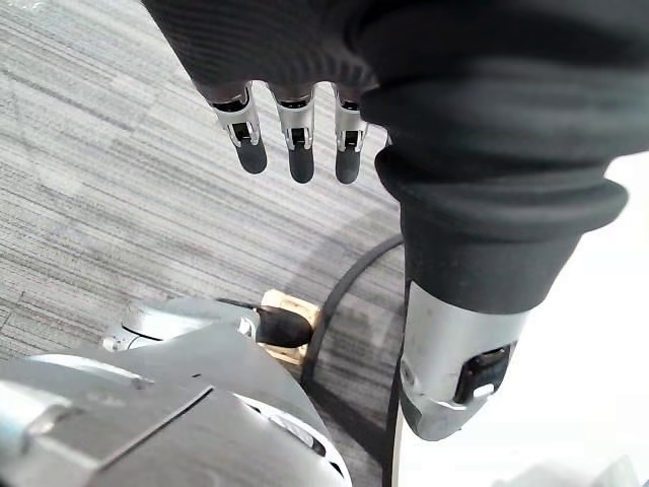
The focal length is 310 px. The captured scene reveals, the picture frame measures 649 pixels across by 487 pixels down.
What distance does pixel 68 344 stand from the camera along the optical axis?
1.562 ft

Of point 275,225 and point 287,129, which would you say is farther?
point 275,225

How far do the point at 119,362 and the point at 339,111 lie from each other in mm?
147

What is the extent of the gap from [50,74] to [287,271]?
558mm

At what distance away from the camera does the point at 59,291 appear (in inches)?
19.19

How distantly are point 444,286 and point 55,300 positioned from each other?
0.63m

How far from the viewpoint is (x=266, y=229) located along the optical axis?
0.58 meters

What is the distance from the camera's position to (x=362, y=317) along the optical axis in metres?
0.58

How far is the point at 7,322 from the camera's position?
46.2cm

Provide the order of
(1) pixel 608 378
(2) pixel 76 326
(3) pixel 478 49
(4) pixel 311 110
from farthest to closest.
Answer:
(2) pixel 76 326, (1) pixel 608 378, (4) pixel 311 110, (3) pixel 478 49

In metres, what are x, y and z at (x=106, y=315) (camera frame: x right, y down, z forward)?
(-0.369, 0.101, 0.496)

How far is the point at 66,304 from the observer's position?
0.49m

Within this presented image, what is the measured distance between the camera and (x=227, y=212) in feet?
1.86

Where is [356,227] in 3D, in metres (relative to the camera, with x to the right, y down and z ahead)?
(0.047, -0.051, 0.617)

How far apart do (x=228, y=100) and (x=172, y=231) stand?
0.47 meters

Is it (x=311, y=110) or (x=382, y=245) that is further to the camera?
(x=382, y=245)

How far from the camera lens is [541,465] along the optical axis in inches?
8.04

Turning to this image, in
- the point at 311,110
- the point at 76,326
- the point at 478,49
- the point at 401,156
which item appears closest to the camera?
the point at 478,49

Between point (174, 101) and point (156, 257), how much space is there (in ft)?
0.99

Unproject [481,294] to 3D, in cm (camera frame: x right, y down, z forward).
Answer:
(3.1, 0.9, 6.4)

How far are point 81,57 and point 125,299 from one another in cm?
46.1

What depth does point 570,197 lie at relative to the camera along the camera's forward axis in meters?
0.05

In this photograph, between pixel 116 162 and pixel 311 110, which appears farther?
pixel 116 162
